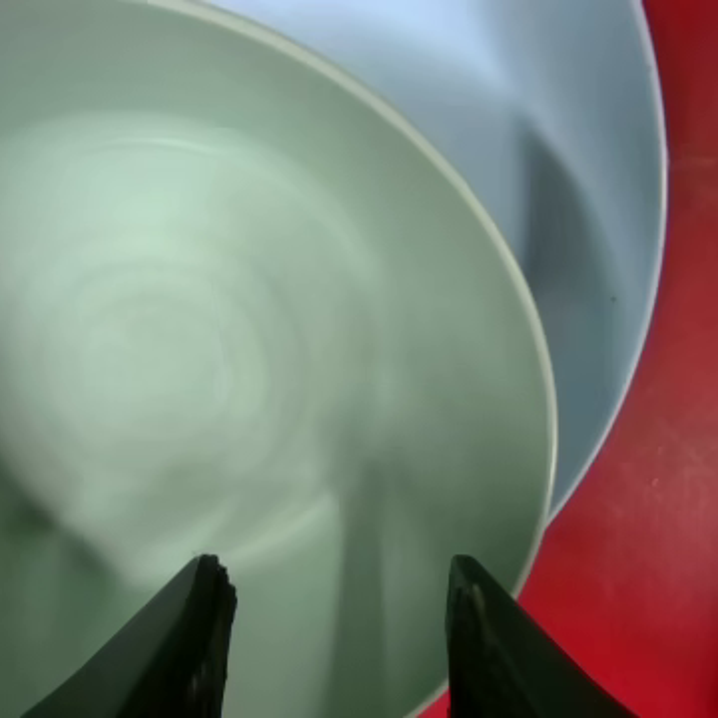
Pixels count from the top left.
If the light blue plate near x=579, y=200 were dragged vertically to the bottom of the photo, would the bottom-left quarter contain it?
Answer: No.
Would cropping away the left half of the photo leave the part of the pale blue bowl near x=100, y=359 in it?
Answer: No.
